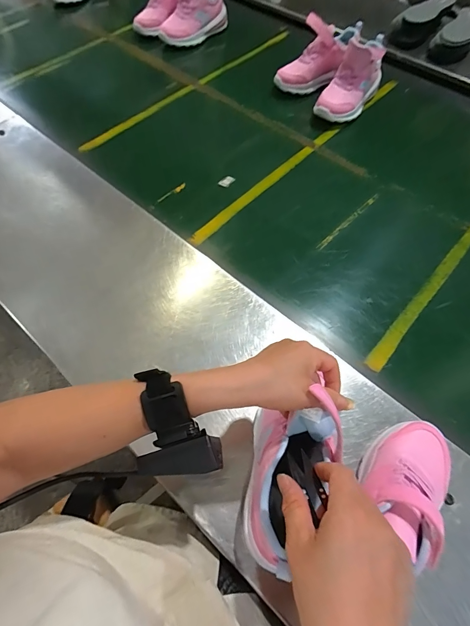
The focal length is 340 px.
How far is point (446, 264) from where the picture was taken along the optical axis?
0.558 m

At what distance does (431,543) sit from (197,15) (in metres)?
1.102

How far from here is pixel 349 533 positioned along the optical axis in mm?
216

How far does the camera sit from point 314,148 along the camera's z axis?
2.258ft

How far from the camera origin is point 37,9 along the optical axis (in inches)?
38.24

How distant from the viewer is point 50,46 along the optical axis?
3.346 feet

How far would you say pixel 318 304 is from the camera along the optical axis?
1.735 ft

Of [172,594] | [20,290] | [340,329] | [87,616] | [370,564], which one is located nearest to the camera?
[87,616]

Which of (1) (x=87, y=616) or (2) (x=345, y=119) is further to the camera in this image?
(2) (x=345, y=119)

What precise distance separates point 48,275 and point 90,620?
511 mm

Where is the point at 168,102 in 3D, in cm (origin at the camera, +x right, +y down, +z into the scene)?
(-15.1, -47.8, 77.3)

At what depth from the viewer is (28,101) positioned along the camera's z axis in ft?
2.754

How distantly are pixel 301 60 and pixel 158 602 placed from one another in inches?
36.16

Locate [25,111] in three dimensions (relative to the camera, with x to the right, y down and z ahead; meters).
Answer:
(-0.524, -0.505, 0.853)

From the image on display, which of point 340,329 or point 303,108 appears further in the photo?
point 303,108

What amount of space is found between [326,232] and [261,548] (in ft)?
1.561

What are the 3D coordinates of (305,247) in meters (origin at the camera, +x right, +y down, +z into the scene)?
(0.119, -0.112, 0.579)

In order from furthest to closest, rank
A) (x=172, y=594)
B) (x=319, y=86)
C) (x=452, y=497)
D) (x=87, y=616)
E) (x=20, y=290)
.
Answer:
(x=319, y=86) → (x=20, y=290) → (x=452, y=497) → (x=172, y=594) → (x=87, y=616)

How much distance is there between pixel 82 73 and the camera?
819 millimetres

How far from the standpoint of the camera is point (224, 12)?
876mm

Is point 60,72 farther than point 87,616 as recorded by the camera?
Yes

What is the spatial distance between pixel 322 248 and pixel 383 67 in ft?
1.657

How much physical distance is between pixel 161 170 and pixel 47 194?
0.257 m
